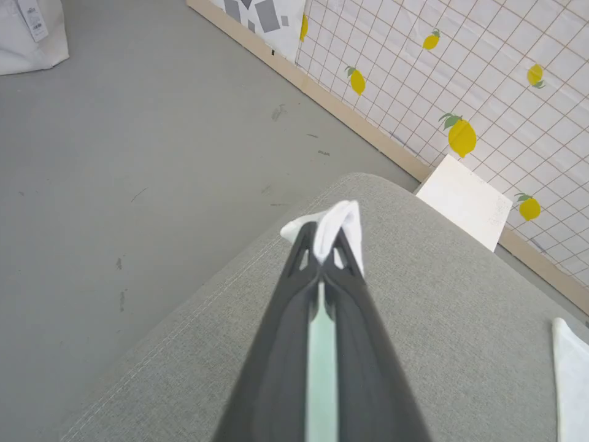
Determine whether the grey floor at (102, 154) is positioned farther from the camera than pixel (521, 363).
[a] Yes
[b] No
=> a
